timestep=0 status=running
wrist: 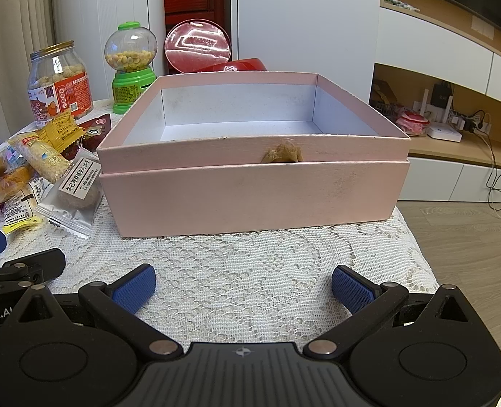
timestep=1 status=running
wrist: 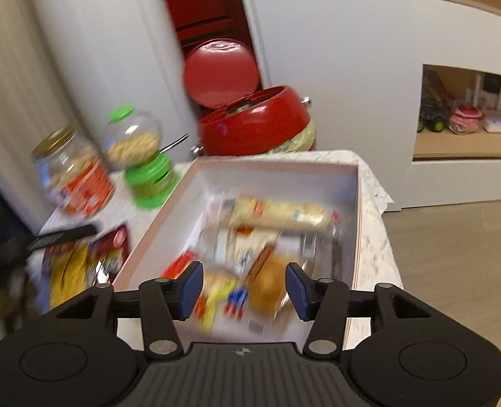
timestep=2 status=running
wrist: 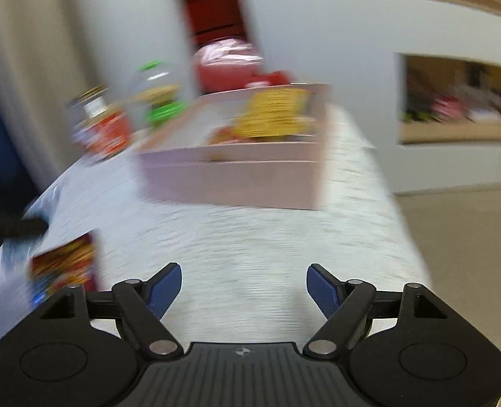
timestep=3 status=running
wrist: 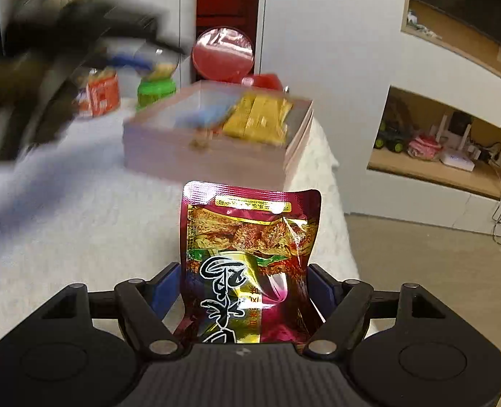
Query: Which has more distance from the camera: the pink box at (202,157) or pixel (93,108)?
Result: Pixel (93,108)
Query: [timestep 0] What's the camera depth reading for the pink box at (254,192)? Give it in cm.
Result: 16.0 cm
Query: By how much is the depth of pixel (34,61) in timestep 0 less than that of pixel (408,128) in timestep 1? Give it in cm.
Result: 39.6 cm
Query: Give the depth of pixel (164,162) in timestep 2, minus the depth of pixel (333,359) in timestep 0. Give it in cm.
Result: 21.9 cm
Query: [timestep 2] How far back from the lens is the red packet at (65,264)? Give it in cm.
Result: 23.7 cm
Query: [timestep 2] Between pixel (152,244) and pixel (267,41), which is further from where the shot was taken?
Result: Pixel (267,41)
